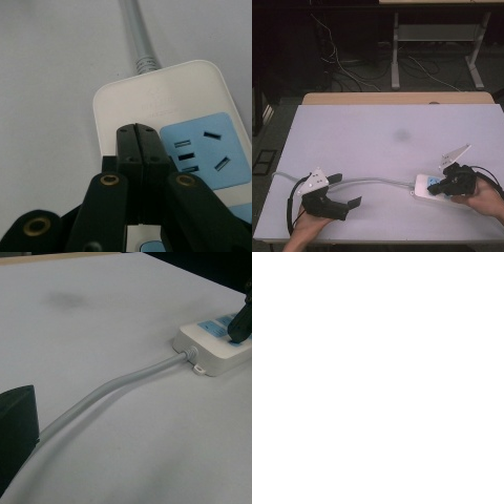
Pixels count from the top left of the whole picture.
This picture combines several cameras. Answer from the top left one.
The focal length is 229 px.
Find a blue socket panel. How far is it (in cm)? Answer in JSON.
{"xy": [204, 150], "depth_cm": 10.6}
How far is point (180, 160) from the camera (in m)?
0.11
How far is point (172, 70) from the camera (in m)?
0.12
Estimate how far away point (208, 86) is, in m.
0.12
